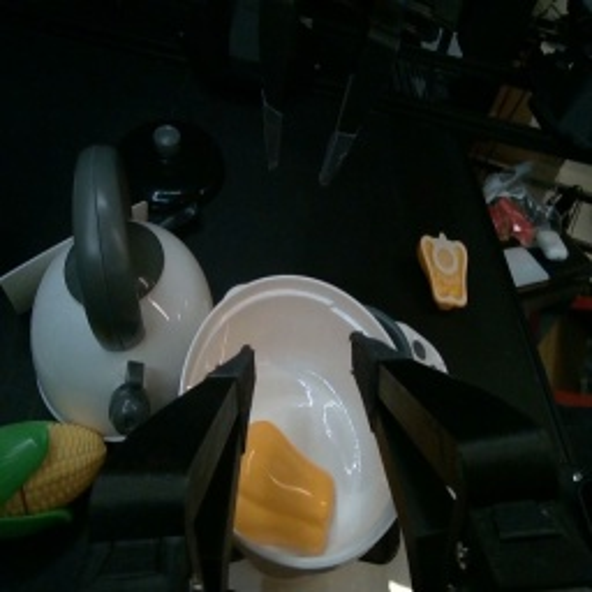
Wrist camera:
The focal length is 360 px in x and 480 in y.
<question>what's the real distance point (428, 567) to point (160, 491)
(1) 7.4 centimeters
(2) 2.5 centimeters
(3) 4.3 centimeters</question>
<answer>1</answer>
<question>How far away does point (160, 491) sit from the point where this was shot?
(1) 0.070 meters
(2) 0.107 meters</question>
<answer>1</answer>
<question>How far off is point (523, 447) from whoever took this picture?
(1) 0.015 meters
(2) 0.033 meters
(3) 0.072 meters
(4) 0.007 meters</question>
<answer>3</answer>
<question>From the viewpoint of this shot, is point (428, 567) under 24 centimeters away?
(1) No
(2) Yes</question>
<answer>2</answer>
